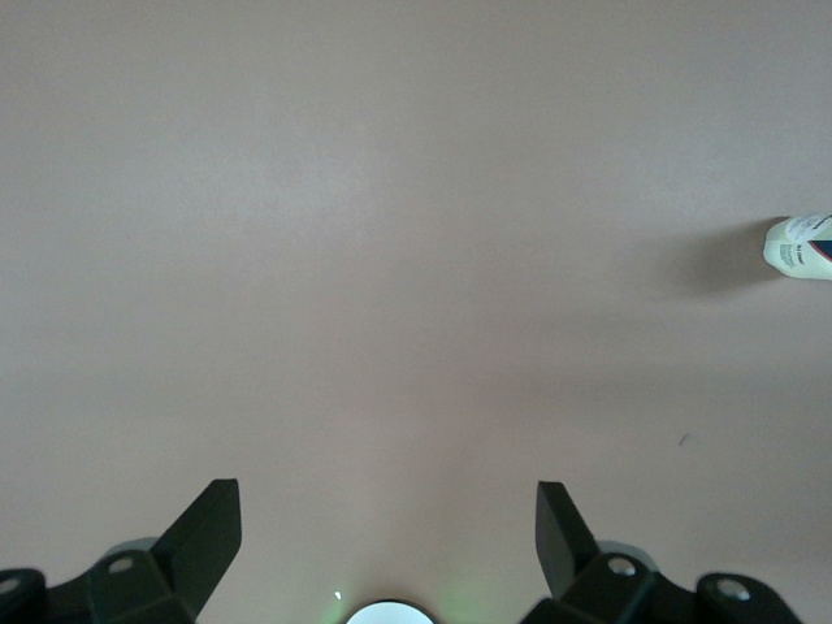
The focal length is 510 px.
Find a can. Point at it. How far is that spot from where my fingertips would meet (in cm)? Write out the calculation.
Where the fingertips would meet: pixel (388, 508), depth ≈ 16.4 cm
Can: pixel (800, 247), depth ≈ 54.0 cm
Forward = object depth - fingertip depth = 54.0 - 16.4 = 37.6 cm
Right of the fingertips ≈ 42.1 cm
Down from the fingertips ≈ -13.8 cm
Total distance = sqrt(forward^2 + right^2 + down^2) = sqrt(37.6^2 + 42.1^2 + (-13.8)^2) = 58.1 cm
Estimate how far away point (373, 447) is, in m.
0.68
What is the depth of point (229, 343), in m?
0.66
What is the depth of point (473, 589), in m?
0.70
